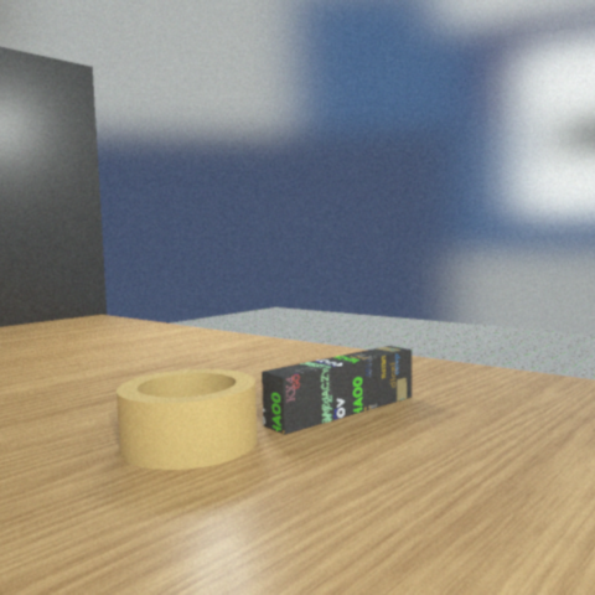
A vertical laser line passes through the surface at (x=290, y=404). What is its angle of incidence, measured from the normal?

90 degrees

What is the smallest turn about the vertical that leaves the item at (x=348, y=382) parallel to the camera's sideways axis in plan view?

39 degrees

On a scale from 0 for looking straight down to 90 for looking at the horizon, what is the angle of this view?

84 degrees

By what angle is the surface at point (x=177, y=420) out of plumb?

0 degrees

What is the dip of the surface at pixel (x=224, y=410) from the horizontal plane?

90 degrees

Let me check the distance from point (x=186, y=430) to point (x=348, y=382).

0.17 m

